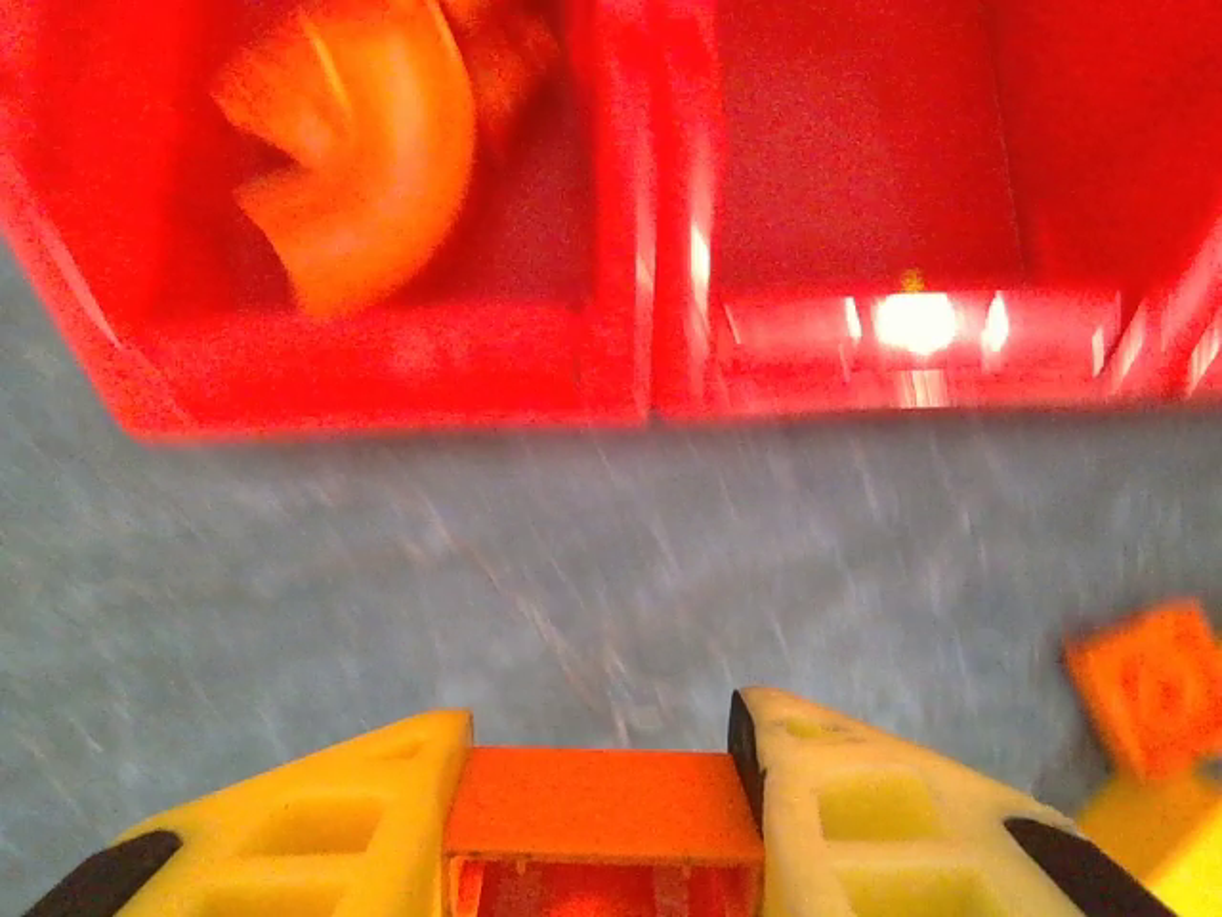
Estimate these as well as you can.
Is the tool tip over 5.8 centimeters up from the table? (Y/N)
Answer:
Y
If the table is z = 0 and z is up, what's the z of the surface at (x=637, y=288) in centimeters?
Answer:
5.6
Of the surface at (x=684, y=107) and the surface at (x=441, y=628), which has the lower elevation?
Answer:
surface at (x=441, y=628)
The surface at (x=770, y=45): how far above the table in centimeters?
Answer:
0.0
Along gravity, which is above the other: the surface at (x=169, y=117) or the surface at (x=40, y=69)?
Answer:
surface at (x=40, y=69)
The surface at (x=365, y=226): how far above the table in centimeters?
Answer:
3.0
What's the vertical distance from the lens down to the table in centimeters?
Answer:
19.8
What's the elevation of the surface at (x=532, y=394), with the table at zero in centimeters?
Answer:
3.4
